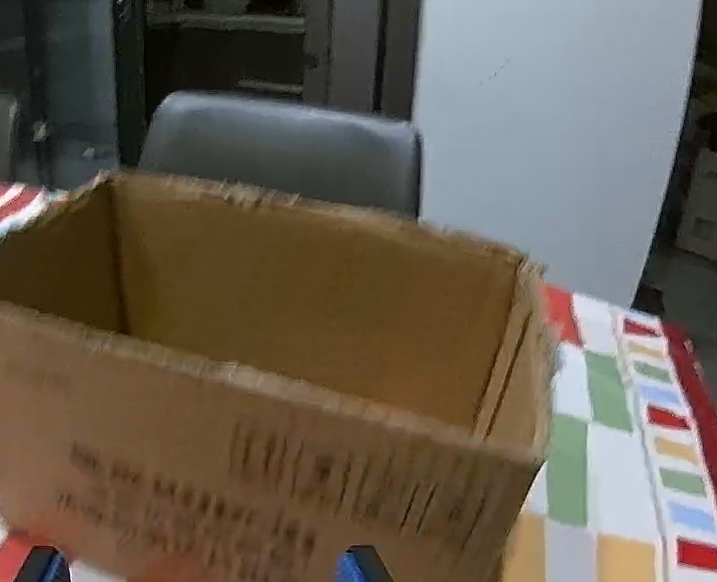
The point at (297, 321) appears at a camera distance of 13.3 in.
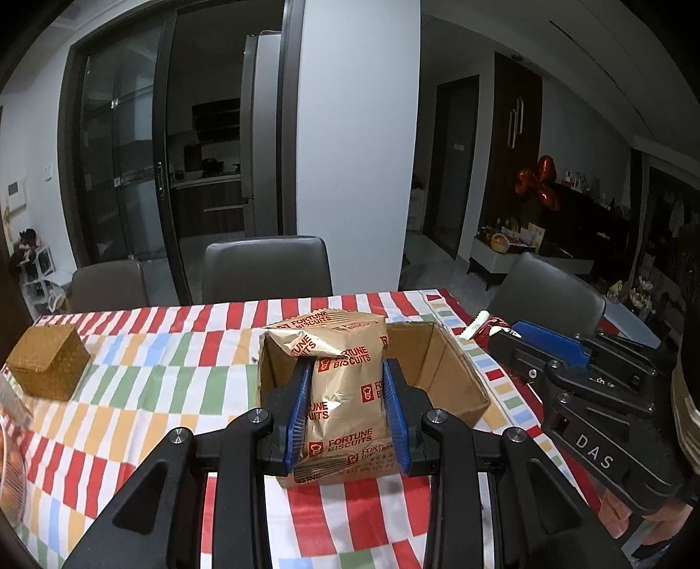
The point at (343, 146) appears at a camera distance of 45.5 in.
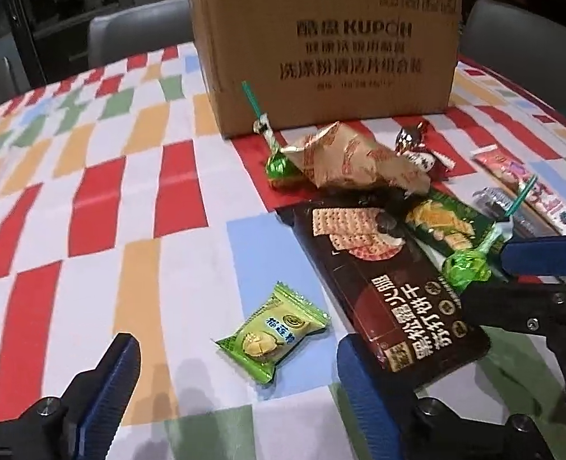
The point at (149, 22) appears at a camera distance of 25.6 in.
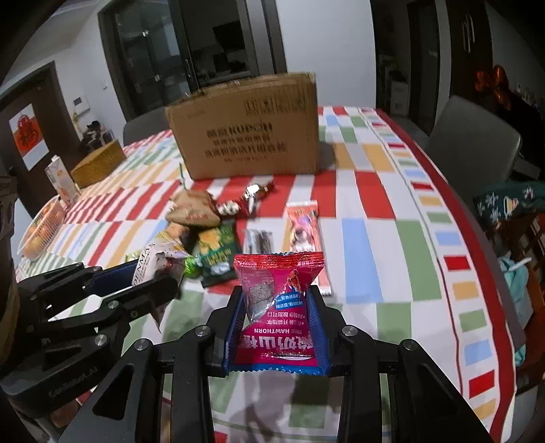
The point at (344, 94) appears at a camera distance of 44.9 in.
